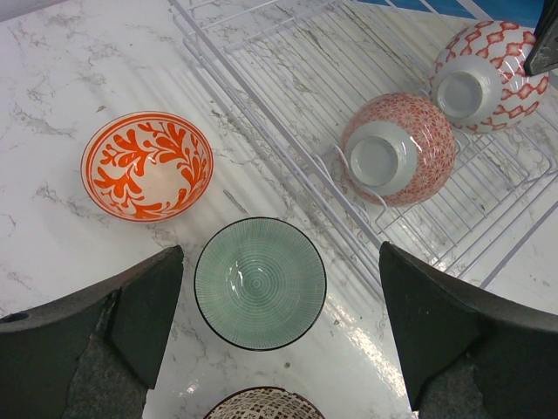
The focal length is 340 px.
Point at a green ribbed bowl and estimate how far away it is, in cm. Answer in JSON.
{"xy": [260, 272], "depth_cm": 33.5}
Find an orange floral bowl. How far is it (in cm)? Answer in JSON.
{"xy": [148, 161], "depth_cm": 35.5}
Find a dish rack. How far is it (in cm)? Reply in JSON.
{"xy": [295, 65], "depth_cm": 46.3}
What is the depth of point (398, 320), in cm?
12.6
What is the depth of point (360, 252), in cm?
37.7
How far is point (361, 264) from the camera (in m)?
0.37
